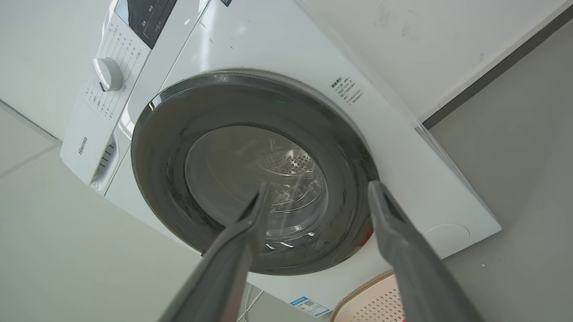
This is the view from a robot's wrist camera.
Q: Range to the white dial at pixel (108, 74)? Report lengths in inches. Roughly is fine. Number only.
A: 16
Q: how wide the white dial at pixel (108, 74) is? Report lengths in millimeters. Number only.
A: 43
